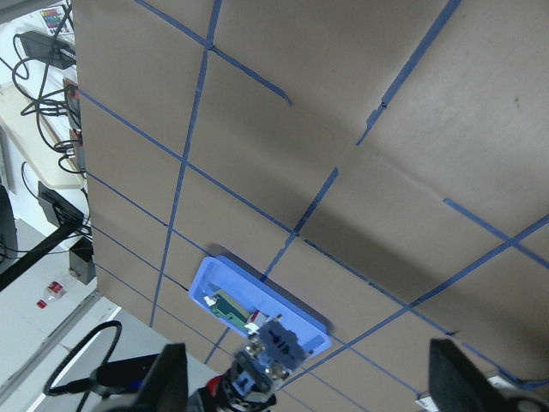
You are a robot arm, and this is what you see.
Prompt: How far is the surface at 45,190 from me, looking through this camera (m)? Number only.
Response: 1.204

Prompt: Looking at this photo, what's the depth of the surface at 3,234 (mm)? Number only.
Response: 1092

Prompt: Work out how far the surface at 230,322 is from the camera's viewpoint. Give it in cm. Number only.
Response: 101.8

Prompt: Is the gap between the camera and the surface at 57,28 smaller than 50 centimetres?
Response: no

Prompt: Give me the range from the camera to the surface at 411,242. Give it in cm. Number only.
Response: 64.1

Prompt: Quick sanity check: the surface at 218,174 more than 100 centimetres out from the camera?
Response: no

